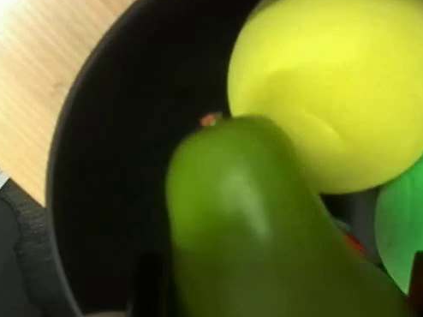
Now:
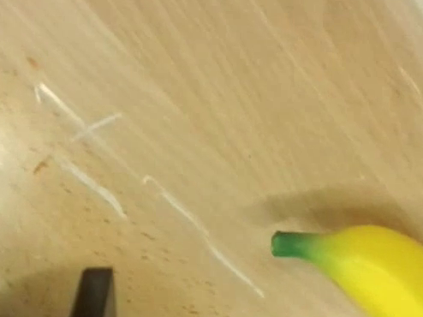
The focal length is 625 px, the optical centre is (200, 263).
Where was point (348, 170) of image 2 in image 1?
out of view
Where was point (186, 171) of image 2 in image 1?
out of view
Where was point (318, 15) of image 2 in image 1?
out of view
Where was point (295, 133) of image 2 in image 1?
out of view
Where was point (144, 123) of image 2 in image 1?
out of view
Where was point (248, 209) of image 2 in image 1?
out of view
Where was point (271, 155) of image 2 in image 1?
out of view
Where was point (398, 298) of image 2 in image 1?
out of view
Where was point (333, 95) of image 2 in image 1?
out of view
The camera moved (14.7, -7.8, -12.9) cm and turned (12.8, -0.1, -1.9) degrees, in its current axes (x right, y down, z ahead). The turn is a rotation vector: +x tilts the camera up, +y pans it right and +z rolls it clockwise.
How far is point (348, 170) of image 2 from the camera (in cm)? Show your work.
Same point in image 1: out of view, so can't triangulate
Estimated depth ≈ 25.8 cm
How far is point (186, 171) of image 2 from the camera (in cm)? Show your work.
Same point in image 1: out of view, so can't triangulate
Estimated depth ≈ 27.3 cm
